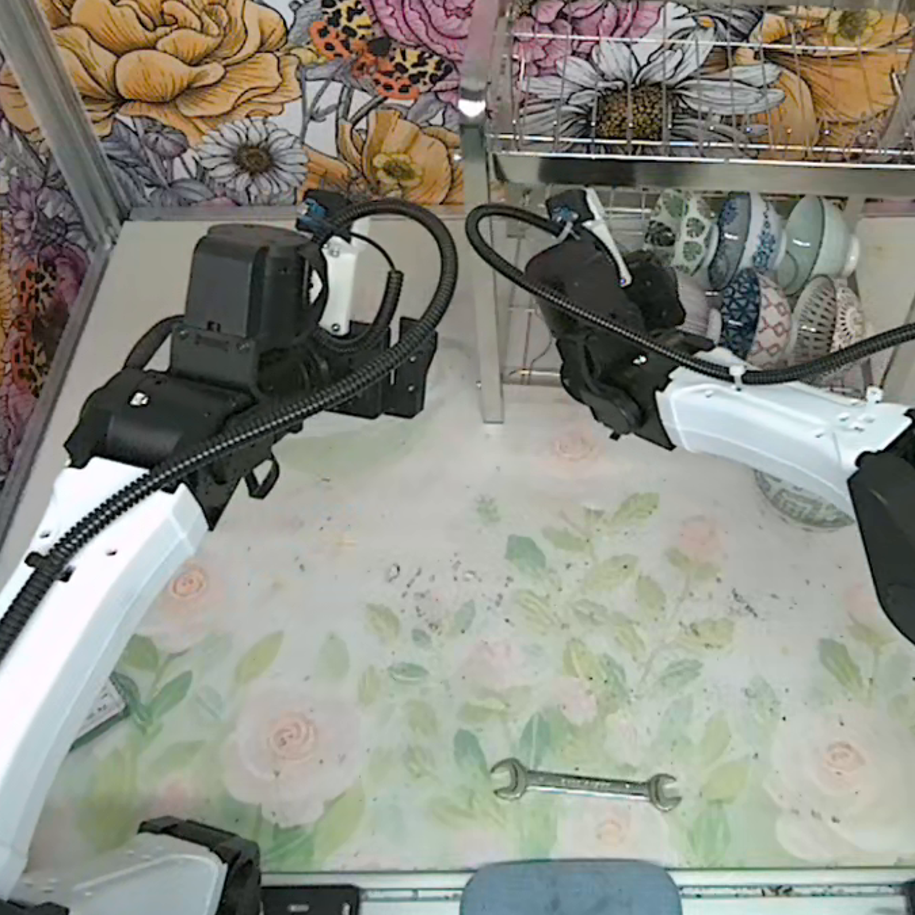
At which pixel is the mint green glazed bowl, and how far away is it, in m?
(818, 239), 1.052 m
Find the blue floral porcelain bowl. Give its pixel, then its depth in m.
(766, 225), 1.053 m
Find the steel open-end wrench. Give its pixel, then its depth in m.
(522, 777), 0.822 m
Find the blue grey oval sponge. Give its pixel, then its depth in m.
(510, 912), 0.745 m
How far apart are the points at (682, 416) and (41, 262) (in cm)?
76.6
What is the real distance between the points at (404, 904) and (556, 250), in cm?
51.3
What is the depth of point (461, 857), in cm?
79.2
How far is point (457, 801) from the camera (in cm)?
81.3
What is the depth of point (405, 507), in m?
0.98
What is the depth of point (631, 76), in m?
1.13
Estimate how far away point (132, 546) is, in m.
0.47
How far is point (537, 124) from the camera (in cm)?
116.6
